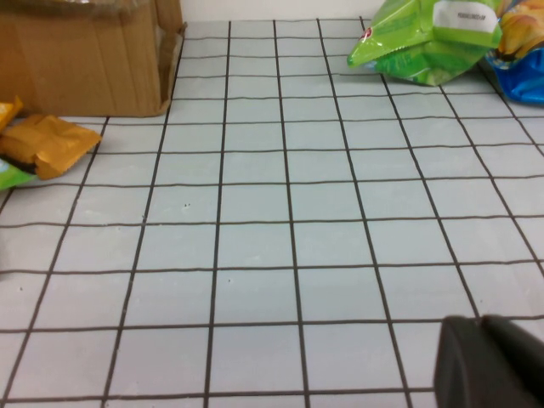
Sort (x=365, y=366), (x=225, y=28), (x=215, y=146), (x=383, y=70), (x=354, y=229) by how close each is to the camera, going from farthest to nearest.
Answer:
(x=225, y=28) → (x=383, y=70) → (x=215, y=146) → (x=354, y=229) → (x=365, y=366)

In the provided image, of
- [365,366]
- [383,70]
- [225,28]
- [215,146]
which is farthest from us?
[225,28]

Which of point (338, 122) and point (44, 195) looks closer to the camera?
point (44, 195)

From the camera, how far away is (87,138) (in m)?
0.386

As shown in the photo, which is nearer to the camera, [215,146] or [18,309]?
[18,309]

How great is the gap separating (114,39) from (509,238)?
1.010 ft

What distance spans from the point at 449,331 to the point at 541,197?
0.316 metres

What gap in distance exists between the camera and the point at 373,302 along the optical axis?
0.305 meters

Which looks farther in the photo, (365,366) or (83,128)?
(83,128)

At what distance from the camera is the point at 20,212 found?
0.348 meters

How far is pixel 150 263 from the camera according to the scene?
320 mm

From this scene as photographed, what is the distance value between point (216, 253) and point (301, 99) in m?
0.197

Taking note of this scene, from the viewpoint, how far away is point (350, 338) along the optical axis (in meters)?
0.287

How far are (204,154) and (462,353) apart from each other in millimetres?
324

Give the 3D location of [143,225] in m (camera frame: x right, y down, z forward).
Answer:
(-0.084, 0.007, 0.343)

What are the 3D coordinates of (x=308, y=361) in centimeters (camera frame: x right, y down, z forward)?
(2.1, 7.8, 27.5)

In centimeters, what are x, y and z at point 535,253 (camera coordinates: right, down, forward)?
(17.3, 2.5, 33.8)

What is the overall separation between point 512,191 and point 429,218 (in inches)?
2.91

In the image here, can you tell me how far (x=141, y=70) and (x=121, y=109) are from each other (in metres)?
0.042

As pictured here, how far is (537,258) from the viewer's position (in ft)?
1.100

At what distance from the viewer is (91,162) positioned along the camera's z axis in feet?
1.276

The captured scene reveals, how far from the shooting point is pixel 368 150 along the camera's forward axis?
41.3cm

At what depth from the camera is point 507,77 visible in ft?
1.553
